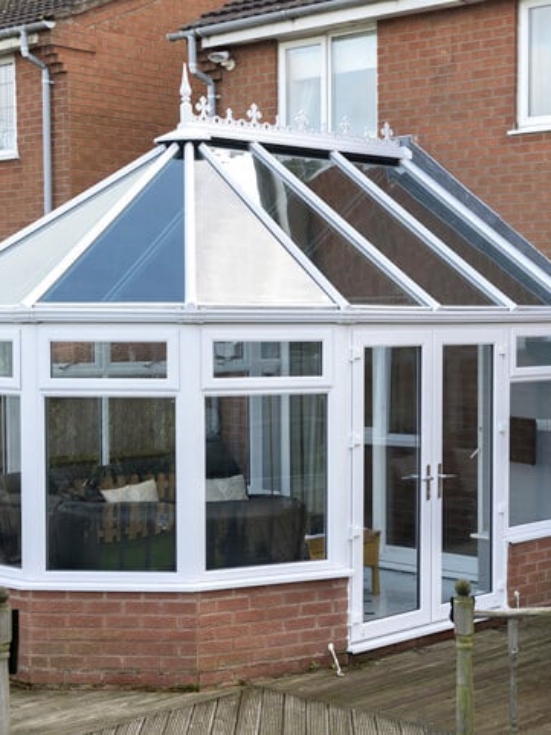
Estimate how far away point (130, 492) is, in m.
7.922
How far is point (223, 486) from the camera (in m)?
7.957
